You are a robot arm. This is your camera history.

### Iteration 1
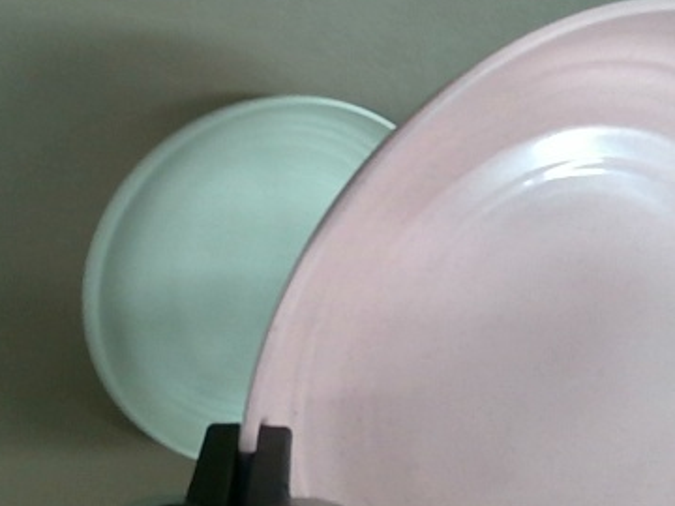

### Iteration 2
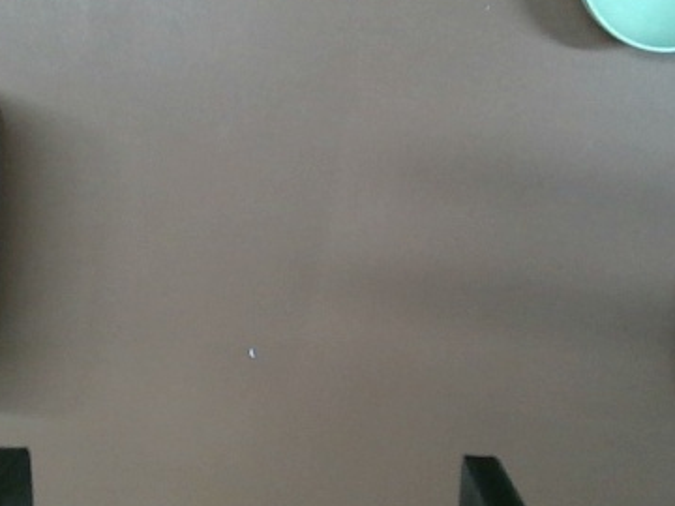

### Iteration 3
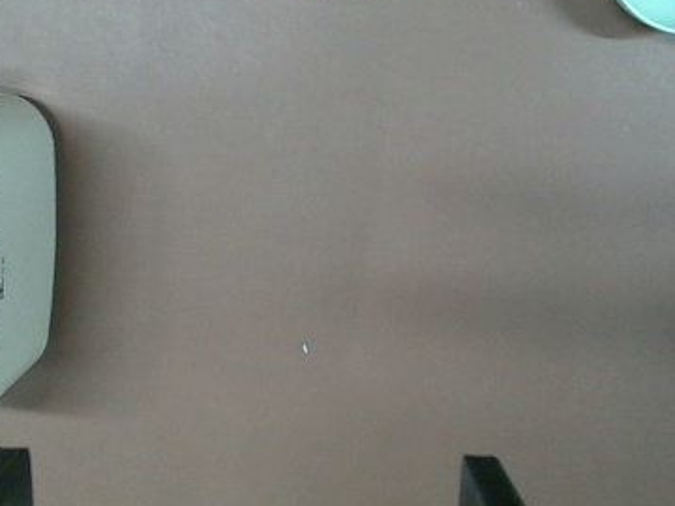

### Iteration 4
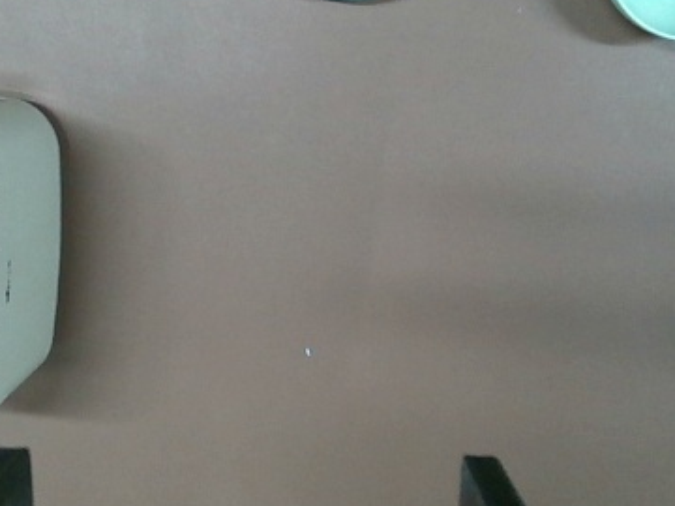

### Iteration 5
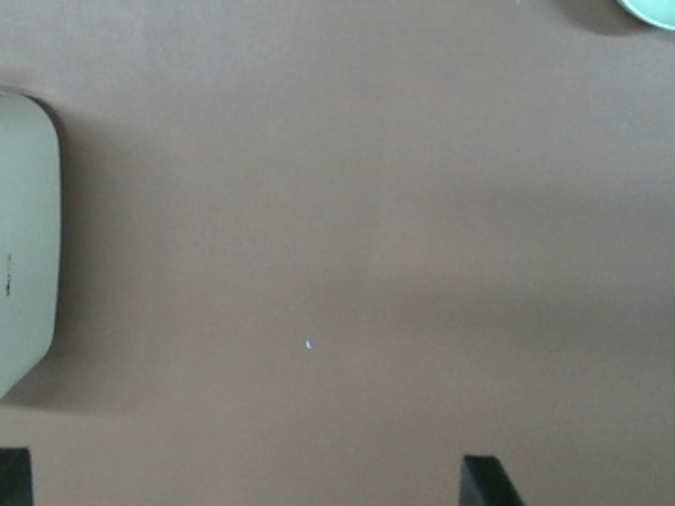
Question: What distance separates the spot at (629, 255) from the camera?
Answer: 0.638 m

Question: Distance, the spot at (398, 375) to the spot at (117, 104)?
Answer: 0.343 m

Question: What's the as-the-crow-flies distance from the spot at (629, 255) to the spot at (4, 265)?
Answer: 0.506 m

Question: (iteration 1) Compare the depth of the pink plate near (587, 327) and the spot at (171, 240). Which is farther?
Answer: the spot at (171, 240)

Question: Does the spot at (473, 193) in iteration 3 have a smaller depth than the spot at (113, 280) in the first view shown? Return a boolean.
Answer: false

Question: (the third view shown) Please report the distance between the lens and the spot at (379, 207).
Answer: 0.620 m

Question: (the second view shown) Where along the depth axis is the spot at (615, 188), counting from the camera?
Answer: 0.600 m

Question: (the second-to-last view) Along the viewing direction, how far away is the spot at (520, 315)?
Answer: 0.647 m

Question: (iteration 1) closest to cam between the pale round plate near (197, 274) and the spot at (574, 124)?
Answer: the spot at (574, 124)

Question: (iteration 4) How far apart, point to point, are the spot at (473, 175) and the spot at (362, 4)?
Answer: 0.169 m

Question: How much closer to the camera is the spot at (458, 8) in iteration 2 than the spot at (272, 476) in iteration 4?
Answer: 0.123 m

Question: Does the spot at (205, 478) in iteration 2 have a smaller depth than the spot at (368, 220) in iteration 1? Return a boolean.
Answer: false

